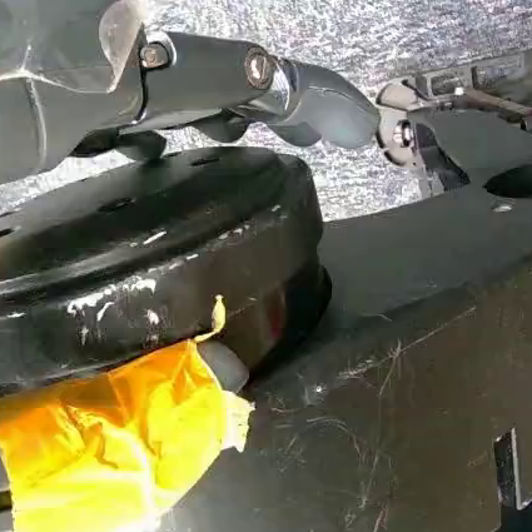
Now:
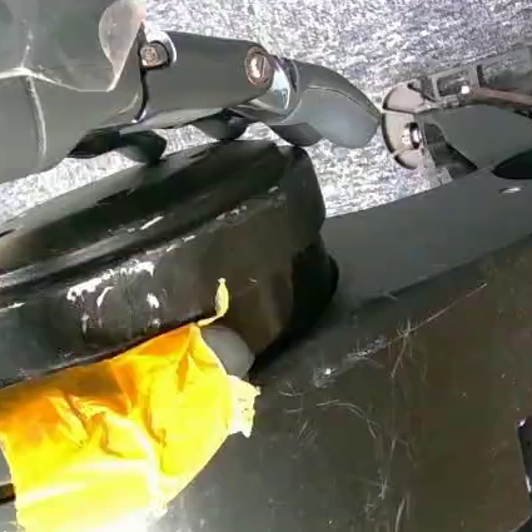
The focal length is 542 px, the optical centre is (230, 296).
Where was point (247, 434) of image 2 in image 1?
[240, 450]
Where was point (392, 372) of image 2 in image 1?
[380, 391]
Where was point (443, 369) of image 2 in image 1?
[428, 388]
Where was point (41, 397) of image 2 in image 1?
[41, 407]
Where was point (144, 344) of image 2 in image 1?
[142, 359]
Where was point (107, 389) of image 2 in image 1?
[105, 401]
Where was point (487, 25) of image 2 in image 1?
[484, 27]
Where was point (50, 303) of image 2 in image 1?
[50, 315]
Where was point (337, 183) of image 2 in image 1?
[326, 174]
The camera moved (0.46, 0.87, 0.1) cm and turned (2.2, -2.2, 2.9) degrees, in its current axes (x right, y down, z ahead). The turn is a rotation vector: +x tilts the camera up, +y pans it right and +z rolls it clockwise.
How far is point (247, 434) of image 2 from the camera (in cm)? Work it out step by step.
Same point in image 1: (240, 450)
Lens distortion: small
Corrected for the turn = (240, 450) rotated by (-2.2, 2.2, -2.9) degrees = (269, 472)
Disparity in y = 472 − 434 = 38 px
Pixels from centre = 472 − 296 = 176 px
Depth = (focal length × move down − pixels from centre × move ahead) ÷ disparity = (542 × 0.87 − 176 × 0.1) ÷ 38 = (471.54 − 17.6) ÷ 38 = 453.94 ÷ 38 = 11.9 cm
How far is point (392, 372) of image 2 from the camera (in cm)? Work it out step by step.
Same point in image 1: (380, 391)
Lens distortion: small
Corrected for the turn = (380, 391) rotated by (-2.2, 2.2, -2.9) degrees = (409, 405)
Disparity in y = 405 − 372 = 33 px
Pixels from centre = 405 − 296 = 109 px
Depth = (focal length × move down − pixels from centre × move ahead) ÷ disparity = (542 × 0.87 − 109 × 0.1) ÷ 33 = (471.54 − 10.9) ÷ 33 = 460.64 ÷ 33 = 14.0 cm
